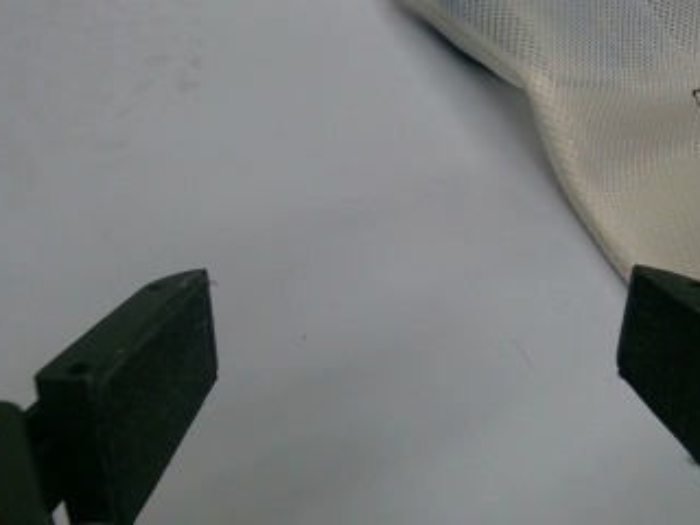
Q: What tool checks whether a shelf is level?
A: A spirit level
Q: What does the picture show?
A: A robot gripper's open dark jaws are above a light grey surface with cream mesh fabric at the upper right.
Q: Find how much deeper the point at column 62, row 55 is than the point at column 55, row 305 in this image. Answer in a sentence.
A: The point at column 62, row 55 is farther by 9.1 cm.
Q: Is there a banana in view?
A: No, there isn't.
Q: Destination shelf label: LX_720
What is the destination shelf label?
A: LX_720
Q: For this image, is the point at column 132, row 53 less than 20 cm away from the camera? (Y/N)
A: N.
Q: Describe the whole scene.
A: Two dark gripper jaws reach in from the left and right edges over a pale grey surface. A cream-coloured mesh fabric item lies in the upper right corner. The surface is mostly bare, with a few faint smudges and specks.
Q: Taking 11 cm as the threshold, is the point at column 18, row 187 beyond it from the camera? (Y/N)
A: Y.
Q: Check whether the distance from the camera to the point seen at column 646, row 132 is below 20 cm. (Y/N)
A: N.
